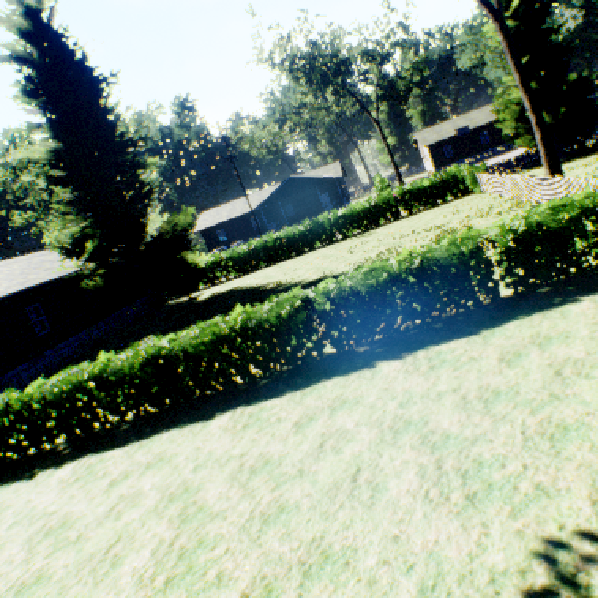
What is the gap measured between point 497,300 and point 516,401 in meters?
4.91

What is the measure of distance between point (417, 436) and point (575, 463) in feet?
7.82

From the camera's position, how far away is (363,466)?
25.0 feet

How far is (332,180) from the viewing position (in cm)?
6522

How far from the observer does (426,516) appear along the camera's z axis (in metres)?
6.09

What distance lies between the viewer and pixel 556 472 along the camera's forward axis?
5875 millimetres

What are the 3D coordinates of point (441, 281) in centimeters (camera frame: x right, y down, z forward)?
(329, -42, 1146)

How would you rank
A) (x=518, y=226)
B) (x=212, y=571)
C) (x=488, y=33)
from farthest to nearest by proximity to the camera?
(x=488, y=33)
(x=518, y=226)
(x=212, y=571)

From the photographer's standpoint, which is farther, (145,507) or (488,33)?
(488,33)

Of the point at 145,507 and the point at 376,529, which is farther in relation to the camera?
the point at 145,507

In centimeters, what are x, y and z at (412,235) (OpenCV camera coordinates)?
(598, -336, 2592)

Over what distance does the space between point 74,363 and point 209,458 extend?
2009 cm

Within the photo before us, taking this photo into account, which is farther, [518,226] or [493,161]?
[493,161]

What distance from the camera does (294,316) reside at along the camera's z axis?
1221 centimetres

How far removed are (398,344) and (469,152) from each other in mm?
60693

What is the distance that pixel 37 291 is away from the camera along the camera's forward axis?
28052mm

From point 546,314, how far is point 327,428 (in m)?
5.04

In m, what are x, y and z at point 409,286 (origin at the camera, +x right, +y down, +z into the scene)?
(2.61, -0.32, 11.74)

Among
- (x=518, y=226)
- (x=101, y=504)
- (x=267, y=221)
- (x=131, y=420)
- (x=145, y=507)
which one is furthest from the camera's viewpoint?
(x=267, y=221)

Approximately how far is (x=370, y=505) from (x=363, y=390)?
11.7ft

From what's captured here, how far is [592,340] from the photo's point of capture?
8394 millimetres

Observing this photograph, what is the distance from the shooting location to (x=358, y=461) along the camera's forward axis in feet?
25.6

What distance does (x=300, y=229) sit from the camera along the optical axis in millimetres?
37196
